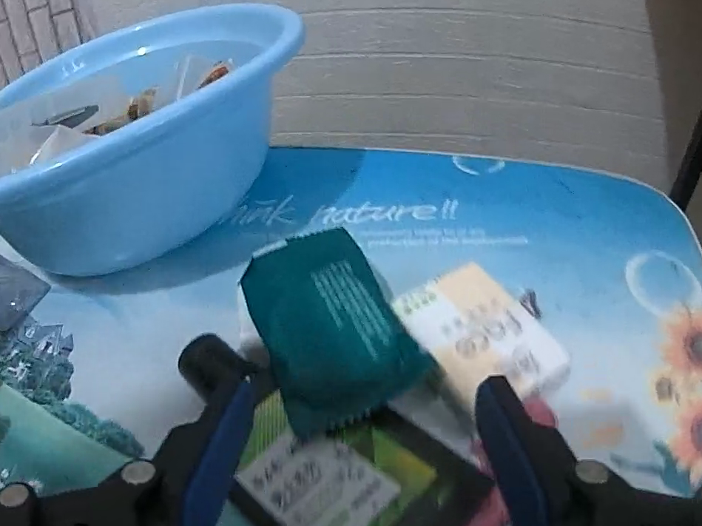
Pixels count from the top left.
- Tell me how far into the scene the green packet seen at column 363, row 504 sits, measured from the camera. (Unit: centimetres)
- About 12.1cm
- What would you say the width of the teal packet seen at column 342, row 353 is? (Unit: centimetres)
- About 4.7cm
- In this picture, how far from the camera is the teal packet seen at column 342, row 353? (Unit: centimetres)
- About 14.9cm
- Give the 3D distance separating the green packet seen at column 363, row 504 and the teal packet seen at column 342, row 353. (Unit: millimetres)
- About 50mm
